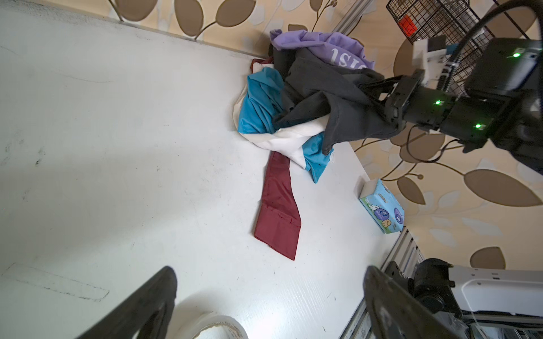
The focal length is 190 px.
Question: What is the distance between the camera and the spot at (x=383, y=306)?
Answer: 7.8 cm

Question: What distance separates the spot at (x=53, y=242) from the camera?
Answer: 20.8 cm

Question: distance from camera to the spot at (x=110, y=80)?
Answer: 32.0 cm

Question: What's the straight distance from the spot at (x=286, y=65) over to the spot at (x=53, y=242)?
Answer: 56.0 cm

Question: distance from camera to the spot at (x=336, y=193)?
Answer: 55.0 cm

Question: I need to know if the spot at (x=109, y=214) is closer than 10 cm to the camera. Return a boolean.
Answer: False

